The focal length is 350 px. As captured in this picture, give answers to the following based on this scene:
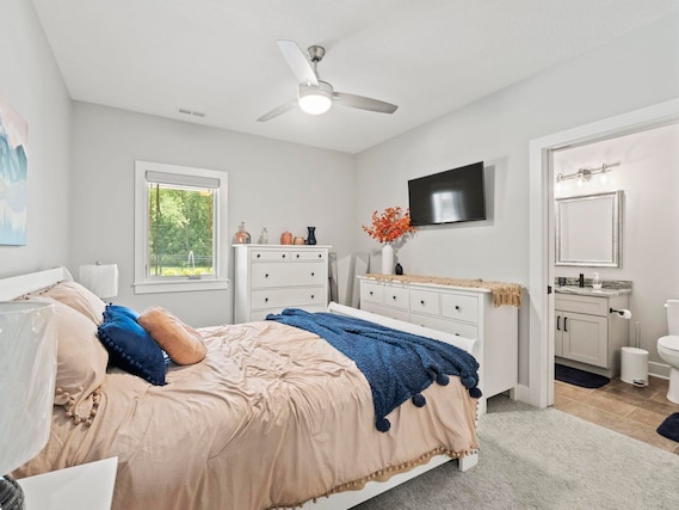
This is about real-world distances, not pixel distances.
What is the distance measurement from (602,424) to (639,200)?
2.48 metres

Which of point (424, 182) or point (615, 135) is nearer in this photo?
point (615, 135)

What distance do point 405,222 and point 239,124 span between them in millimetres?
2206

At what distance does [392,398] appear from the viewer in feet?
5.33

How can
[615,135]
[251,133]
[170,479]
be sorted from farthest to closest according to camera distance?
[251,133]
[615,135]
[170,479]

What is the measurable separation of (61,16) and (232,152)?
2.07 m

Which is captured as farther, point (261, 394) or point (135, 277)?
point (135, 277)

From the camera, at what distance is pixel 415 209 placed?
395 cm

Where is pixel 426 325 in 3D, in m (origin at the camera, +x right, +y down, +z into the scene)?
(0.80, 0.66, 3.26)

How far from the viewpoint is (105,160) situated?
3.37 metres

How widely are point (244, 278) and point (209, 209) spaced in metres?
0.95

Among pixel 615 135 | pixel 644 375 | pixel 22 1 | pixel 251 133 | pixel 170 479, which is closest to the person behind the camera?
pixel 170 479

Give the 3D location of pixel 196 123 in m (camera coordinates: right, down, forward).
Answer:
(-1.62, -1.48, 3.84)

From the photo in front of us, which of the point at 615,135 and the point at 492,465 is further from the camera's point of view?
the point at 615,135

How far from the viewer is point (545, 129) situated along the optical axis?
2.87 metres

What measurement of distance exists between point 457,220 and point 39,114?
11.2 ft

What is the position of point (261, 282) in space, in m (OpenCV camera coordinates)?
(-0.88, 0.31, 3.85)

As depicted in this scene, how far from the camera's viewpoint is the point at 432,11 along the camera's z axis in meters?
2.13

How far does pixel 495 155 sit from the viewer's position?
324 cm

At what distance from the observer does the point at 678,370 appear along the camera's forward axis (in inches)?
112

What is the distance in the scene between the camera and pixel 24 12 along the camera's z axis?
5.88ft

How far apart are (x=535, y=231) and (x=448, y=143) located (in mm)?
1328

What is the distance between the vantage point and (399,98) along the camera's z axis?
10.8 ft
